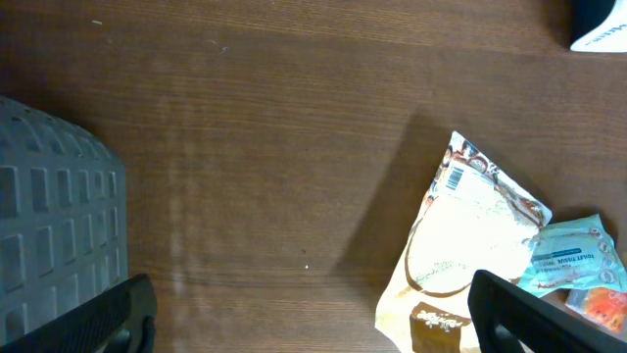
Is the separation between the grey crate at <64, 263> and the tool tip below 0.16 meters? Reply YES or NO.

NO

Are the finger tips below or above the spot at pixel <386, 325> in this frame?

above

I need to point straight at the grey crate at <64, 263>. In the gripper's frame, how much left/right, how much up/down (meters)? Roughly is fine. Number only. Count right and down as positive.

-0.17, 0.07

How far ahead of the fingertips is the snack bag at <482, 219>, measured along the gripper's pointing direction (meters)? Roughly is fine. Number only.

0.19

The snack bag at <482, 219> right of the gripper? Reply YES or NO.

YES

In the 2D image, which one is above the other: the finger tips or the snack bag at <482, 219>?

the snack bag at <482, 219>

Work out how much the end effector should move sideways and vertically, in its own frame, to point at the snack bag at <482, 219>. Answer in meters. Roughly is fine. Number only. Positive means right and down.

0.17, 0.10

